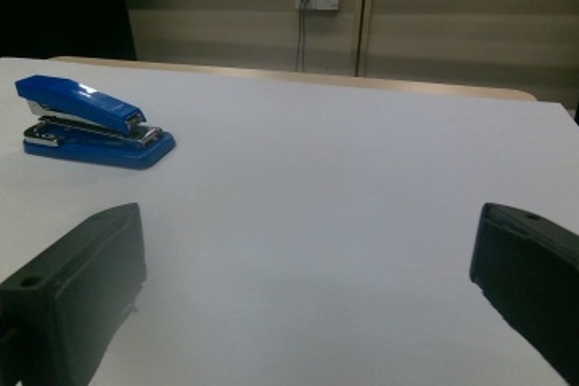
- How long do you think the blue stapler is?
- ~4.6 inches
- Compared to 4 inches, is the blue stapler wider? Reply YES or NO.
- NO
